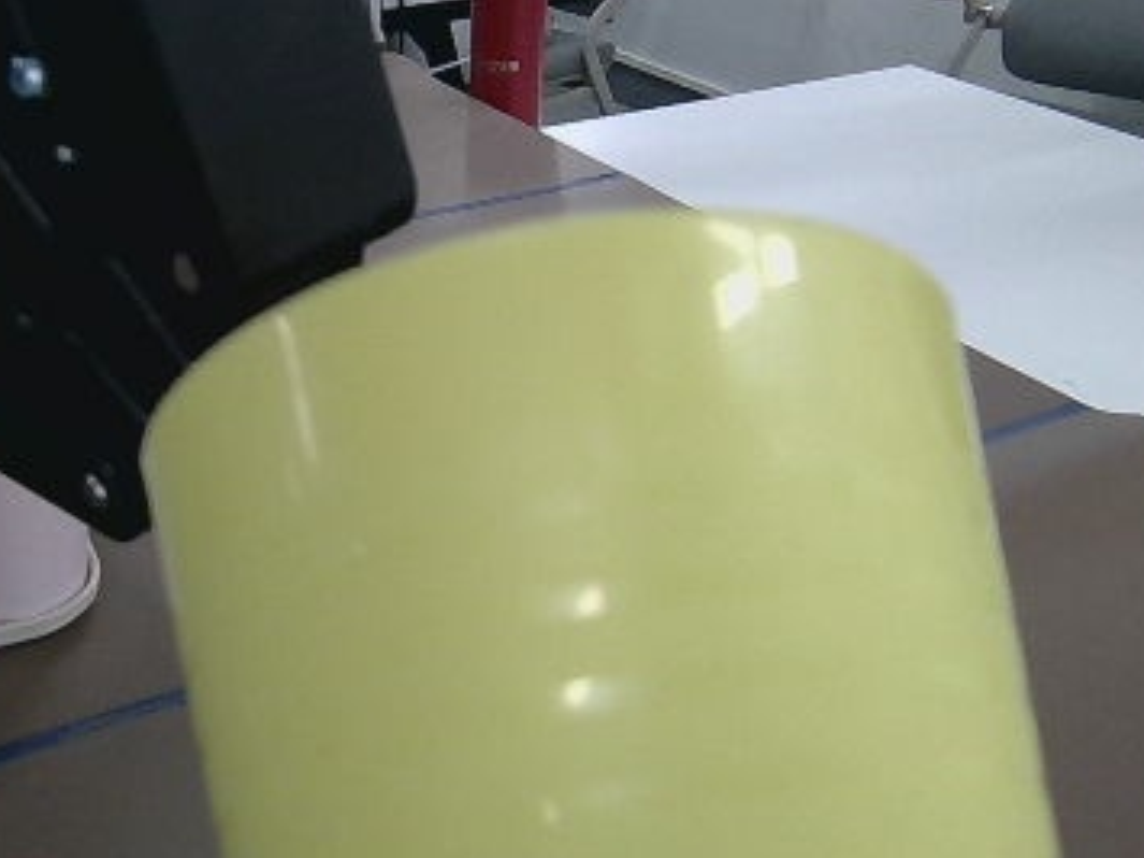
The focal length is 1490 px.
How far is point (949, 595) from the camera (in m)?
0.12
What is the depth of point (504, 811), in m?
0.11
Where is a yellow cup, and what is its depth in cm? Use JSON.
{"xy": [578, 540], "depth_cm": 11.0}
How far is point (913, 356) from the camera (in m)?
0.12
